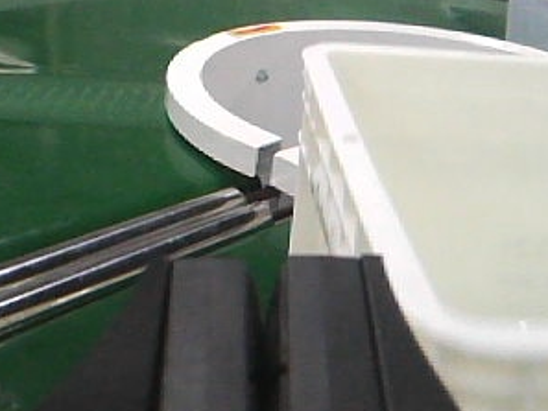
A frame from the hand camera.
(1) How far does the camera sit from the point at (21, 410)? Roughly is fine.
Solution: Roughly 0.53 metres from the viewpoint.
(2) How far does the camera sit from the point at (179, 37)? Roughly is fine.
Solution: Roughly 1.23 metres from the viewpoint.
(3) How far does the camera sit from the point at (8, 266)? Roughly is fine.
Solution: Roughly 0.65 metres from the viewpoint.
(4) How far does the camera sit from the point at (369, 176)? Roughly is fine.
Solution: Roughly 0.37 metres from the viewpoint.
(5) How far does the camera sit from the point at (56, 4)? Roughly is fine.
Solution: Roughly 1.33 metres from the viewpoint.
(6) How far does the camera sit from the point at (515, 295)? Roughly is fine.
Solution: Roughly 0.56 metres from the viewpoint.
